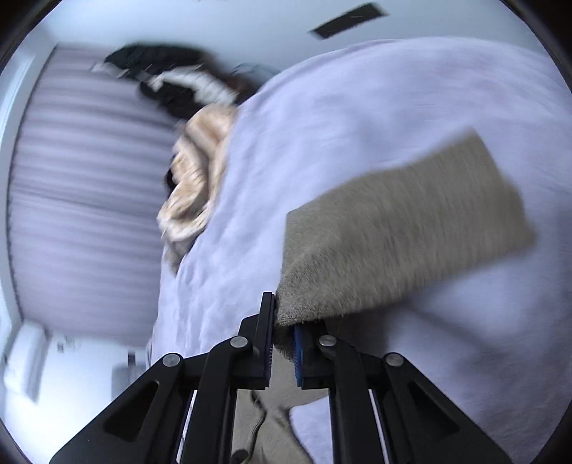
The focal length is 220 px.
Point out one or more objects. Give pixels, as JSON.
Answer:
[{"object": "sweater", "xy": [400, 228]}]

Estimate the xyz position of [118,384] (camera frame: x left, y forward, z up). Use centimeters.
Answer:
(146.7, 126.8, -128.6)

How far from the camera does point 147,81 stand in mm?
1093

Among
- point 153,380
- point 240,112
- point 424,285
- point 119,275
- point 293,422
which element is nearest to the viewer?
point 153,380

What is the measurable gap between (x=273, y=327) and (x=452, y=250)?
0.106 meters

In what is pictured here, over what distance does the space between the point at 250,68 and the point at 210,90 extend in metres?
0.405

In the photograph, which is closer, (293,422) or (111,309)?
(293,422)

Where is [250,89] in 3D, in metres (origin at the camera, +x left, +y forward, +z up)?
(0.236, 1.450, 1.240)

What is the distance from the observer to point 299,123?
0.212 metres

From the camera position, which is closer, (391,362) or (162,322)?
(391,362)

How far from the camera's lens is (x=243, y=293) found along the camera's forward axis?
32.5 cm

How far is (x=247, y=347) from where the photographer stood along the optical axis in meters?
0.073

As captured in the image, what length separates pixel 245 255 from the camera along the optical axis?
321mm

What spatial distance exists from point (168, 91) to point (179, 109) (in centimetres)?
20.5

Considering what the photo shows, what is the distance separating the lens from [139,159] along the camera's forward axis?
140.6 cm

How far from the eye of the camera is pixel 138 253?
5.505 feet

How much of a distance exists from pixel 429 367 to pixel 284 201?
208 millimetres

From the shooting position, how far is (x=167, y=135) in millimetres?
1468
